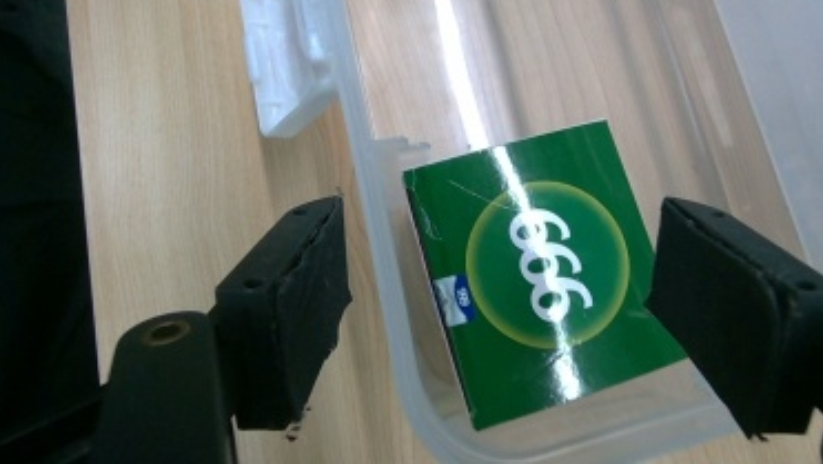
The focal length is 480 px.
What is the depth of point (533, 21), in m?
0.267
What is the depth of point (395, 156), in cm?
24.1
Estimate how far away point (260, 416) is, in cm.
7.1
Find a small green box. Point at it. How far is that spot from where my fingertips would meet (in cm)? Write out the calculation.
Where the fingertips would meet: pixel (496, 225), depth ≈ 11.2 cm
Small green box: pixel (529, 225), depth ≈ 16.1 cm
Ahead = object depth - fingertip depth = 16.1 - 11.2 = 4.9 cm
Right of the fingertips ≈ 1.5 cm
Down from the fingertips ≈ 0.3 cm
Straight-line distance = √(ahead² + right² + down²) = √(4.9² + 1.5² + 0.3²) = 5.1 cm
